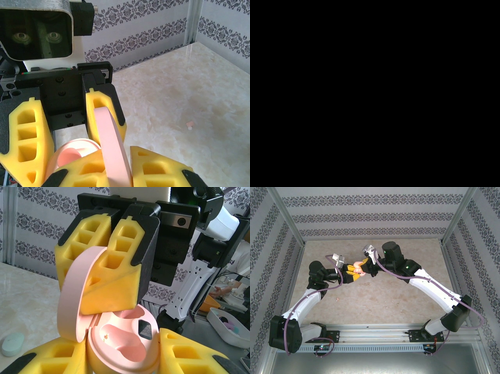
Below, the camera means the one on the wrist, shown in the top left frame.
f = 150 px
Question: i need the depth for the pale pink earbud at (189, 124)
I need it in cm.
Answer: 45.5 cm

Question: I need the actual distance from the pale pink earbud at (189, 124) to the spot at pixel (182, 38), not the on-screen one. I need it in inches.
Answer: 19.7 in

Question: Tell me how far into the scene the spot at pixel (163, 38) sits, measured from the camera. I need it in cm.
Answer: 73.3 cm

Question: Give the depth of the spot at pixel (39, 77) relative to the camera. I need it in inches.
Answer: 4.8 in

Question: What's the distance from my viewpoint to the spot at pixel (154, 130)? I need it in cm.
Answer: 46.3 cm

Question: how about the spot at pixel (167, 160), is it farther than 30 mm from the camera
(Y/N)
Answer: Y

